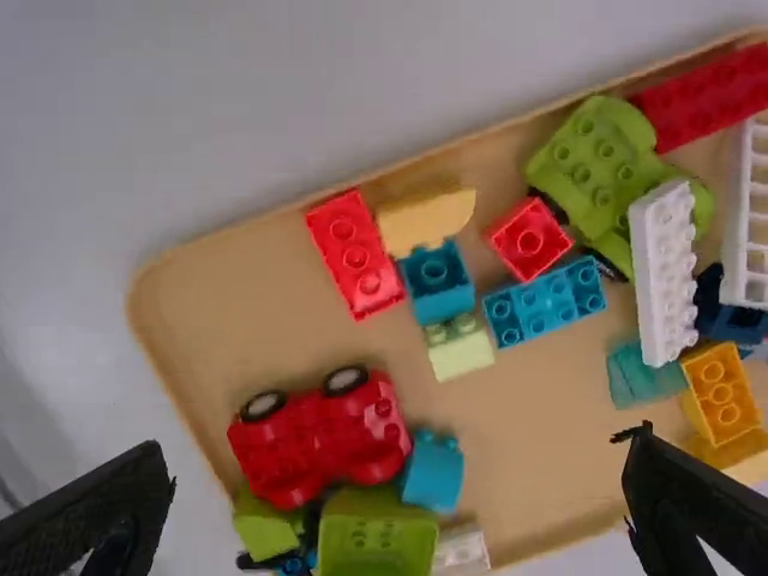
<question>quick check: the orange block @ (x=718, y=401) left or right of the tool tip
Use a full sentence.</question>
<answer>The orange block @ (x=718, y=401) lies to the gripper's right.</answer>
<question>Give the along-axis distance from the fingertip plane to the orange block @ (x=718, y=401). Give it in cm. Use a full sentence.</question>
<answer>Along the gripper's pointing direction, the orange block @ (x=718, y=401) lies ahead of the fingertips by 14.9 cm.</answer>
<question>is the red block @ (x=345, y=233) on the gripper's right side</question>
<answer>No.</answer>
